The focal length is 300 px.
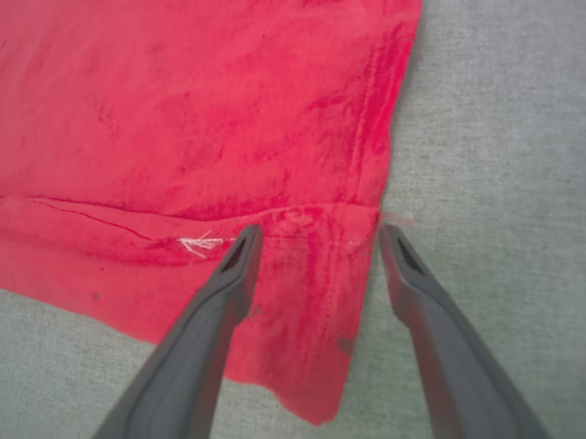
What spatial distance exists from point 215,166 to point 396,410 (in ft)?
0.448

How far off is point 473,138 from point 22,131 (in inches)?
11.10

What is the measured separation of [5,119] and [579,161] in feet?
1.149

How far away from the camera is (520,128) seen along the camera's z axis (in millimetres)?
118

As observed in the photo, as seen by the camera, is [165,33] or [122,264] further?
[165,33]

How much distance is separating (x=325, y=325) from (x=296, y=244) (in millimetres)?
36

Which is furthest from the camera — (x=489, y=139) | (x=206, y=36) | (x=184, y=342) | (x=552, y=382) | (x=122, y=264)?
(x=206, y=36)

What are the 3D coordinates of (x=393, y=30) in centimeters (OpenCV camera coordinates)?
(4.8, -9.1, 13.7)

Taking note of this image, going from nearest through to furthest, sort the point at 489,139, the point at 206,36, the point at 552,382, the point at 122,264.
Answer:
the point at 552,382 → the point at 489,139 → the point at 122,264 → the point at 206,36

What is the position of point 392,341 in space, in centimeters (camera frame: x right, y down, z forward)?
(4.0, 4.9, 11.7)

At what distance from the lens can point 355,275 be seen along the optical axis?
4.79 inches

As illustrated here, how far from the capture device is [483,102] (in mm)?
124

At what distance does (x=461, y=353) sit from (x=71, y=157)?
0.226 m

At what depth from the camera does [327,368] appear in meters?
0.118

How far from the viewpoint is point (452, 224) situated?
118 millimetres

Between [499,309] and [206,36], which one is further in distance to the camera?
[206,36]

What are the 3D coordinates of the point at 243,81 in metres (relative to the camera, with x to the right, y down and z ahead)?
(-0.027, -0.075, 0.162)

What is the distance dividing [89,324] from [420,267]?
17.0cm

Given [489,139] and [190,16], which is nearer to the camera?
[489,139]

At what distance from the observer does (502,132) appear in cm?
11.9

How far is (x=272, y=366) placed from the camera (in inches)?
4.91

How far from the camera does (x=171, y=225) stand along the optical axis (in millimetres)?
153

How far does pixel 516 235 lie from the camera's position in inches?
4.33
